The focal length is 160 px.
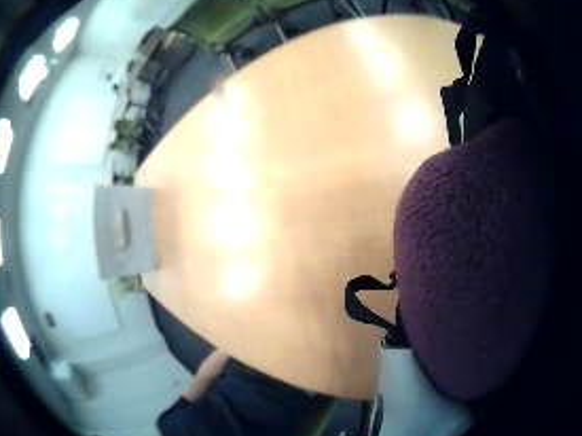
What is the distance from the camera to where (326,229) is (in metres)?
0.141

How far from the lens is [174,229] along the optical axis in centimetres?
25.3

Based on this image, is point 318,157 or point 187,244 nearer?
point 318,157

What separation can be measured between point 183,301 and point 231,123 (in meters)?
0.340

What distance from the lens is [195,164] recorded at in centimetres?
20.8

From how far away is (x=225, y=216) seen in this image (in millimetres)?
189

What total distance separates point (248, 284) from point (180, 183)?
0.199 meters

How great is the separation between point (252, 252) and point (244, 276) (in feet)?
0.112

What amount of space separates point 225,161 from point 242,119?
0.185 feet

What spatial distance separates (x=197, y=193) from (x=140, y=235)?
260mm

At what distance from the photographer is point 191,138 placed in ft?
0.687

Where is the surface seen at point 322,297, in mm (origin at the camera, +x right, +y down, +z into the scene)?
(31, 72, 147)

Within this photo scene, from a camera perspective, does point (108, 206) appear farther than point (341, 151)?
Yes

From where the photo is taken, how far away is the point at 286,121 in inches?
5.71

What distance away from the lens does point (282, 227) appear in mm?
157

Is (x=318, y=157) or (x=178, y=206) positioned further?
(x=178, y=206)

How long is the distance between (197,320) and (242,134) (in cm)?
32.6

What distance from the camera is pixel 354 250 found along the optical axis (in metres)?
0.133

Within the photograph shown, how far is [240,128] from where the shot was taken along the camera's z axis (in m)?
0.168

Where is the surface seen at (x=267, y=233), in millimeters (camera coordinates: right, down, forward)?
(-22, 16, 164)

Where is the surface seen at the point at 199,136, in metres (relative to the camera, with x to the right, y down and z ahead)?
(-0.131, -0.122, 0.199)
